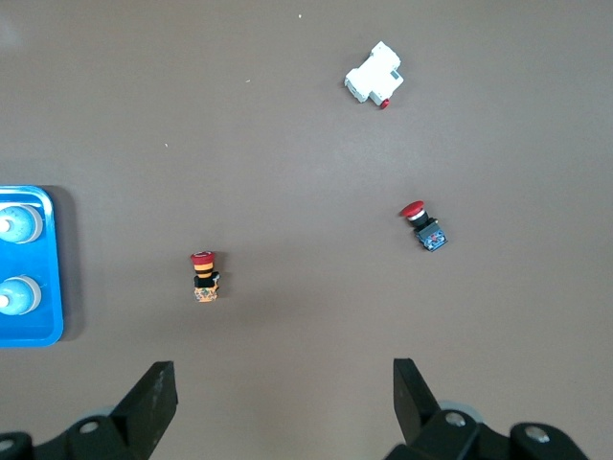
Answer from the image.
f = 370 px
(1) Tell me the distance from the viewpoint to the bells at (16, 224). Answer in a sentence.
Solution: In this image, the depth of the bells at (16, 224) is roughly 57.6 cm.
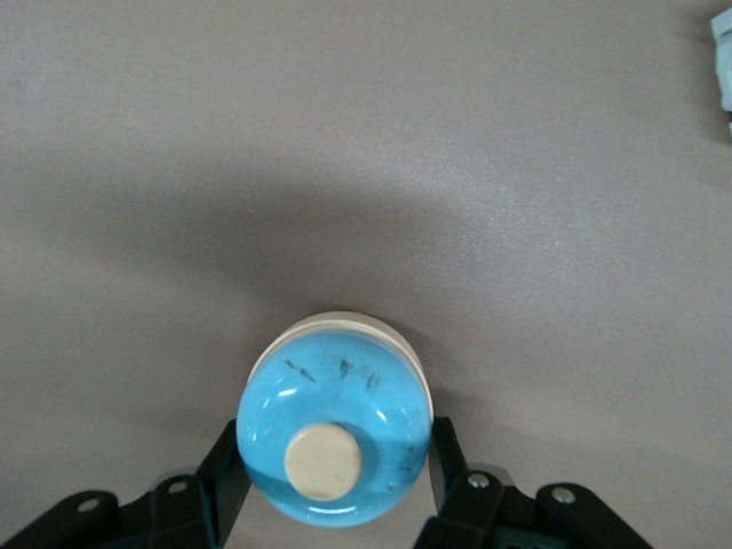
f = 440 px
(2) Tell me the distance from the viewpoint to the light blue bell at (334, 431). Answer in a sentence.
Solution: In this image, the depth of the light blue bell at (334, 431) is roughly 10.9 cm.
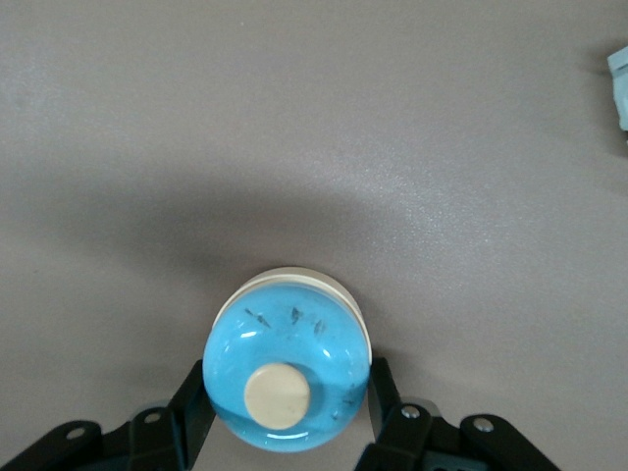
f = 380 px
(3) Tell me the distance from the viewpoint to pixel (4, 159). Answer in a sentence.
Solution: In this image, the depth of pixel (4, 159) is roughly 15.1 cm.
